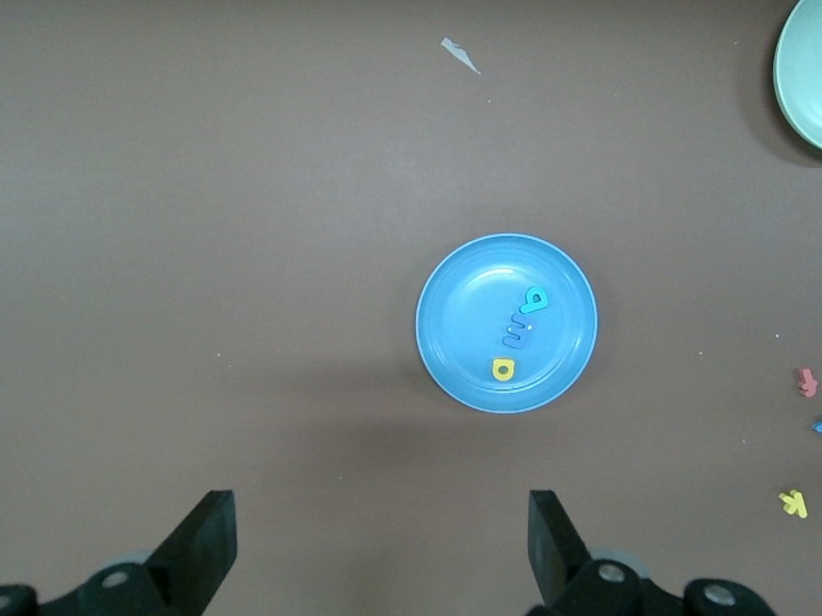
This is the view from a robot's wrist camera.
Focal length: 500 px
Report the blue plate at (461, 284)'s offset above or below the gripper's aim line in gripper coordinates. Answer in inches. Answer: Up 2.4 in
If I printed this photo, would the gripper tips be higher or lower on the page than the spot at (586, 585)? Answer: Higher
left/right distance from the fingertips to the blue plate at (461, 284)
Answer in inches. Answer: Right 2.4 in
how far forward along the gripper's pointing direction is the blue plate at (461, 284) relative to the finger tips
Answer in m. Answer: Around 0.393 m
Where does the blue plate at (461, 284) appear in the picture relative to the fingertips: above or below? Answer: Above
